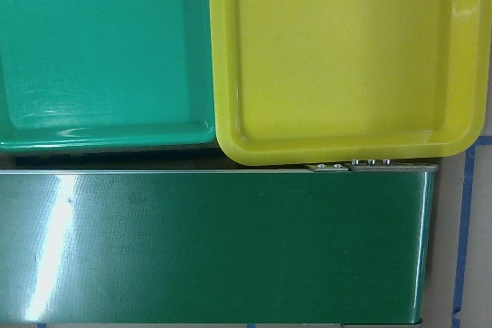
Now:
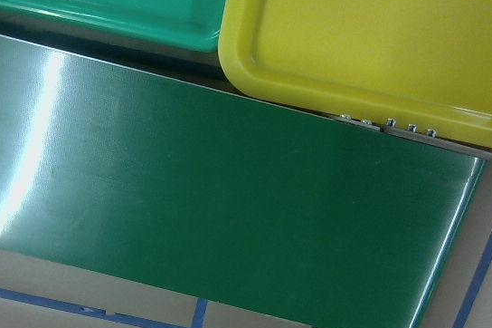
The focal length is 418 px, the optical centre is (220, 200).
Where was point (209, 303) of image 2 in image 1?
[256, 325]
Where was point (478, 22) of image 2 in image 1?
[402, 67]
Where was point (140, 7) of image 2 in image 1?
[152, 121]
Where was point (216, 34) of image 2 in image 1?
[213, 127]
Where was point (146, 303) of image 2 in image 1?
out of view
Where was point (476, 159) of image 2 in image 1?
[425, 172]
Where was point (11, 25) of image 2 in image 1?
[60, 157]
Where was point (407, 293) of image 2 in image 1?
[404, 281]
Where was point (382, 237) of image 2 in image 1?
[372, 245]
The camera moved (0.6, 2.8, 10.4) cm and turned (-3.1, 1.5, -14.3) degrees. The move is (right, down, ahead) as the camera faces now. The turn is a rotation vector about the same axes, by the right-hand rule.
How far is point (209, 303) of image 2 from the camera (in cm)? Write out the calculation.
Same point in image 1: (256, 325)
Lens distortion: small
Without the rotation = (256, 325) rotated by (3.1, -1.5, 14.3) degrees = (216, 304)
Disparity in x = 216 − 209 = 7 px, too small to triangulate
Estimated depth ≈ 39.7 cm
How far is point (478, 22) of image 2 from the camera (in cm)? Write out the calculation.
Same point in image 1: (402, 67)
Lens distortion: small
Without the rotation = (402, 67) rotated by (3.1, -1.5, 14.3) degrees = (422, 92)
Disparity in y = 92 − 22 = 70 px
Pixels from centre = 92 − 200 = -108 px
Depth = (focal length × move down − pixels from centre × move ahead) / disparity = (418 × 2.8 − (-108) × 10.4) / 70 = (1170.4 − (-1123.2)) / 70 = 2293.6 / 70 = 32.8 cm
